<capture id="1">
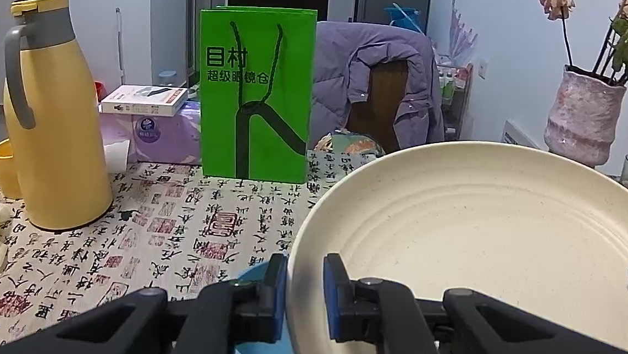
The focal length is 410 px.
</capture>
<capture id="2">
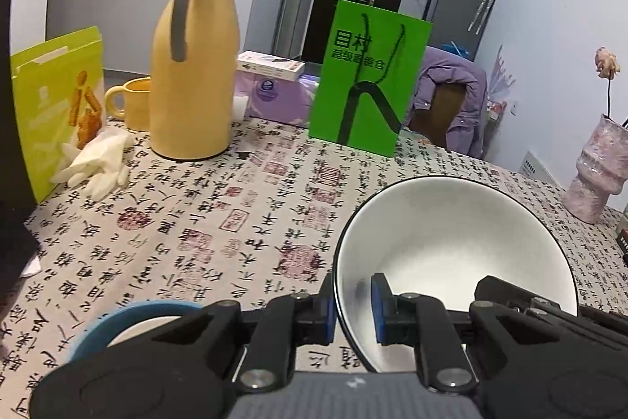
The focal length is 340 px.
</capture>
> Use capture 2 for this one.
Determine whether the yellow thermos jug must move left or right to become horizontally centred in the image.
Right.
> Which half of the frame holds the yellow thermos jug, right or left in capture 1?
Left.
